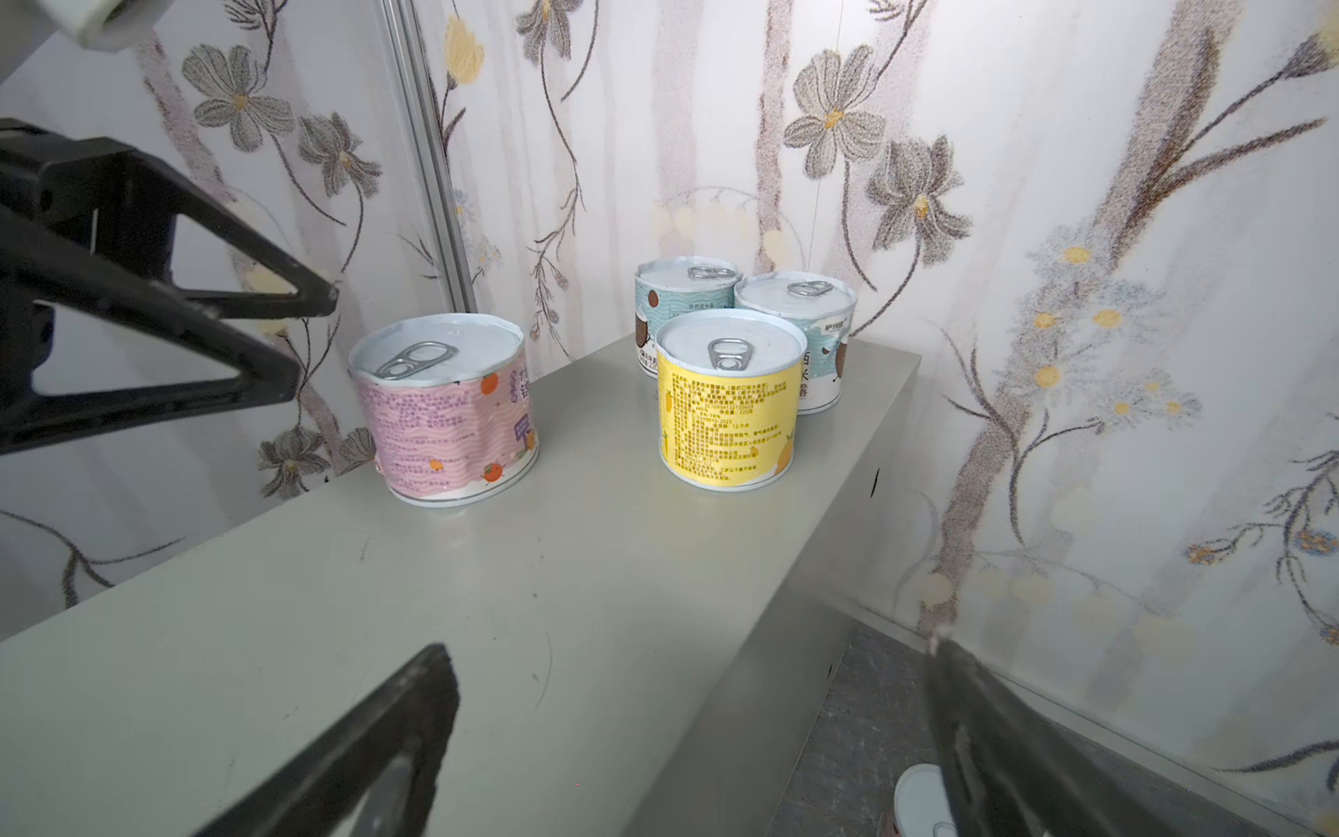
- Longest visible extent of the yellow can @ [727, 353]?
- About 9.6 centimeters.
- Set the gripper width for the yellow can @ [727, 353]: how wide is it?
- About 6.6 centimeters.
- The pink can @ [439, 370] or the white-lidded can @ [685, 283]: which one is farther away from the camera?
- The white-lidded can.
